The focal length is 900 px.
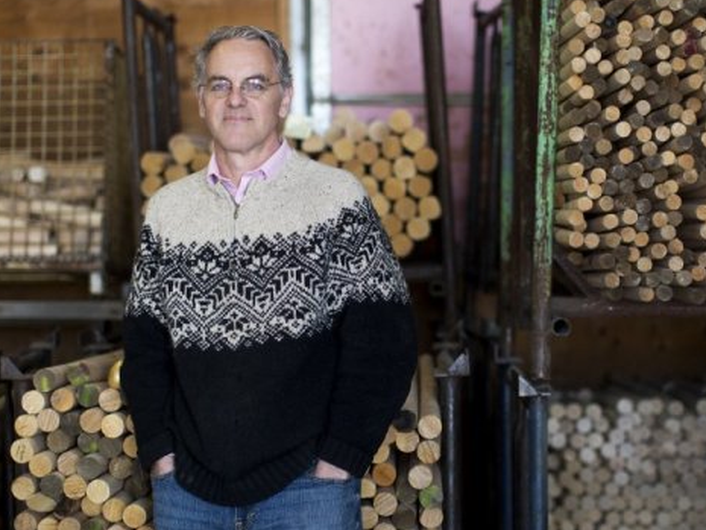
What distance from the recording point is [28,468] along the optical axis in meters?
2.83

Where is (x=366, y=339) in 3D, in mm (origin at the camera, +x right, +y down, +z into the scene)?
(36, 190, 2310)

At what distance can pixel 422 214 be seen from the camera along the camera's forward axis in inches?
152

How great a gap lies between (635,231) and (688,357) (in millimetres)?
2135

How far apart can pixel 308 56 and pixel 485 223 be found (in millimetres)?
1317

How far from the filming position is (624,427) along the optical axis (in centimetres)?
388

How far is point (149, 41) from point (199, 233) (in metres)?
2.21

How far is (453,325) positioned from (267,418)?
186cm

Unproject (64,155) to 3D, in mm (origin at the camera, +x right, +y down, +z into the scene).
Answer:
(-1496, -568, 4763)

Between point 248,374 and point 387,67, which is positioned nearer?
point 248,374

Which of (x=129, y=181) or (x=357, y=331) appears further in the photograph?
(x=129, y=181)

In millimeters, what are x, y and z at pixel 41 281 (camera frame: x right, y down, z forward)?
(-1660, 89, 4900)

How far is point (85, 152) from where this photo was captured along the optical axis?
464 cm

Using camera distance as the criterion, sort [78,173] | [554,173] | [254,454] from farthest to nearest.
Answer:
1. [78,173]
2. [554,173]
3. [254,454]

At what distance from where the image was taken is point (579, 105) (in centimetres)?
306

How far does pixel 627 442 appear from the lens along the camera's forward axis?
3892 millimetres

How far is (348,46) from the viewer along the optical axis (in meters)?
4.82

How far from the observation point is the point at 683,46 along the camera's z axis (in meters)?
3.02

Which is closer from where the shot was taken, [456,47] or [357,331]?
[357,331]

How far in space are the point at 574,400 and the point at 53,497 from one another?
2286mm

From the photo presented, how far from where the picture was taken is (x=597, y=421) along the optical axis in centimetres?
388

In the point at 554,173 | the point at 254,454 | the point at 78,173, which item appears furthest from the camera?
the point at 78,173

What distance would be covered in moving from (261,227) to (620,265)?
1311 mm
